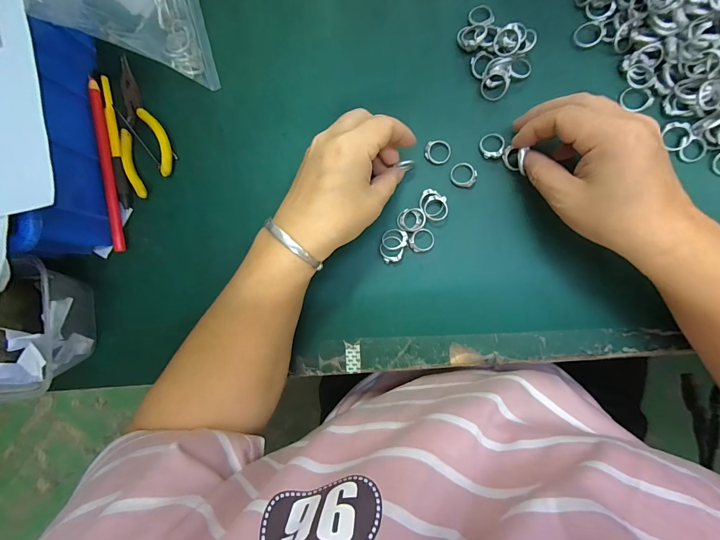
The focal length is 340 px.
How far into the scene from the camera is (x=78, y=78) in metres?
0.30

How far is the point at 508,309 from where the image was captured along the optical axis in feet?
0.91

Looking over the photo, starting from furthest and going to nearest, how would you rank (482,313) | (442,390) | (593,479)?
(482,313) → (442,390) → (593,479)

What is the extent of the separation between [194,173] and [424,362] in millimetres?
269

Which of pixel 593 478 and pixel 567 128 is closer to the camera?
pixel 593 478

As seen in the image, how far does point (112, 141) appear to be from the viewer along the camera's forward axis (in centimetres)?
31.5

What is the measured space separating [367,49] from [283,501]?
34.5 centimetres

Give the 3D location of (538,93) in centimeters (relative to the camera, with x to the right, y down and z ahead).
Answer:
(15.0, -14.8, 28.2)

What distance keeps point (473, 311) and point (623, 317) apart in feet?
0.38

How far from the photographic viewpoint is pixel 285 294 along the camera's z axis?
0.23 m

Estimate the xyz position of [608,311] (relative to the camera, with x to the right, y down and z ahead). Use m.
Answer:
(0.198, 0.033, 0.268)

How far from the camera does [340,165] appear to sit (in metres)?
0.22

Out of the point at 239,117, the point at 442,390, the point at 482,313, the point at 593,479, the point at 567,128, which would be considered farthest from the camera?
the point at 239,117

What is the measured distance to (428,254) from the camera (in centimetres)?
28.6

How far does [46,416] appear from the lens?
3.940 ft

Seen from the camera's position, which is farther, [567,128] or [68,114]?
[68,114]

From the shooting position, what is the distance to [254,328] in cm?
23.1

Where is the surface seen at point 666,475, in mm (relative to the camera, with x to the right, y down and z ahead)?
(171, 115, 187)

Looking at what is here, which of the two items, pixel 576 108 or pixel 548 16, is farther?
pixel 548 16

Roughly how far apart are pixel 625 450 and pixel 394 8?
0.38m

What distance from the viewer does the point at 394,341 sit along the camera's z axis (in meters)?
0.29

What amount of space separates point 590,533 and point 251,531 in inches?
5.88

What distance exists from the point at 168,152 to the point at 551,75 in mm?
342
